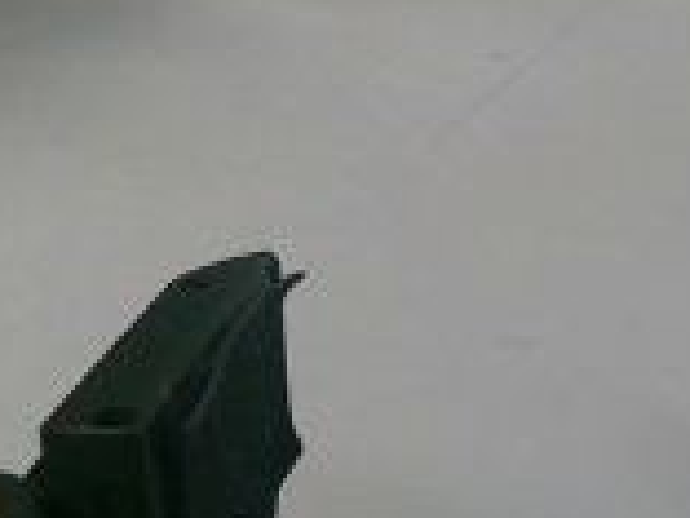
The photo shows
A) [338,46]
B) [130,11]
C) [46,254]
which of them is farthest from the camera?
[130,11]

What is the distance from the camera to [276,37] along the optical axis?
0.312 metres

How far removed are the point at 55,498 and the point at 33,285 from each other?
16.7 cm

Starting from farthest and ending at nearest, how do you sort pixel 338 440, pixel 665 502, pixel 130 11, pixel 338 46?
pixel 130 11, pixel 338 46, pixel 338 440, pixel 665 502

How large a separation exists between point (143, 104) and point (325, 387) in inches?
5.44

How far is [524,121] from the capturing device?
0.247 meters

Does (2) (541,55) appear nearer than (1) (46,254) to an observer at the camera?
No

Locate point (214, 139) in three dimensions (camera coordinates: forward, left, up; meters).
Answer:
(0.269, 0.034, 0.032)

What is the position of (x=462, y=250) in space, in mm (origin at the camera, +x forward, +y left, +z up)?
(211, -26, 2)

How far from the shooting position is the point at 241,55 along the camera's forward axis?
1.006ft

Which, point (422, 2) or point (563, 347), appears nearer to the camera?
point (563, 347)

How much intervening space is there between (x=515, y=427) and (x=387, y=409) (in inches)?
0.97

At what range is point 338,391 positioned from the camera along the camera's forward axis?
7.28 inches

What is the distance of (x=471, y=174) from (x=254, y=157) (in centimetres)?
6.0

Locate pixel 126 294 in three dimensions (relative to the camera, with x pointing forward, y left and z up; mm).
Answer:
(222, 47, -8)

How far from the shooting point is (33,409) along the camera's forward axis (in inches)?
7.82

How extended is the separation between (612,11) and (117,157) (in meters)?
0.151

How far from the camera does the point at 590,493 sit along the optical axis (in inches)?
6.10

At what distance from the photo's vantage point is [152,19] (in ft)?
1.118

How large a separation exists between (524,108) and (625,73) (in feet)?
0.105

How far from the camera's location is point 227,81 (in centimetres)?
29.4

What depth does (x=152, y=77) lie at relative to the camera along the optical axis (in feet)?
1.004

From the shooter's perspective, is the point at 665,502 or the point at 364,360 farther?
the point at 364,360
